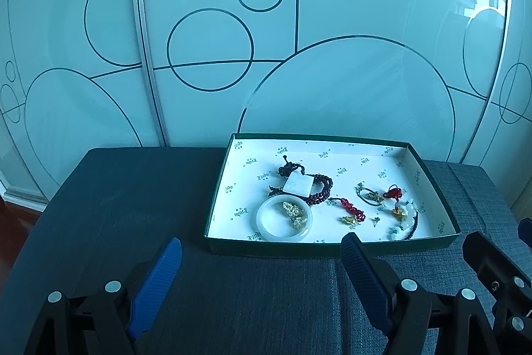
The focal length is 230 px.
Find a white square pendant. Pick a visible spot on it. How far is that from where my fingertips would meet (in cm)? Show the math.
Where the fingertips would meet: at (260, 236), depth ≈ 13.1 cm
White square pendant: at (299, 186), depth ≈ 30.7 cm
Forward = object depth − fingertip depth = 30.7 − 13.1 = 17.6 cm
Right of the fingertips ≈ 5.3 cm
Down from the fingertips ≈ -2.2 cm
Distance = √(forward² + right² + down²) = √(17.6² + 5.3² + (-2.2)²) = 18.5 cm
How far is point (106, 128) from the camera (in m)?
0.448
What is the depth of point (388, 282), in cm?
6.9
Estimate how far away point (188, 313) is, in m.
0.200
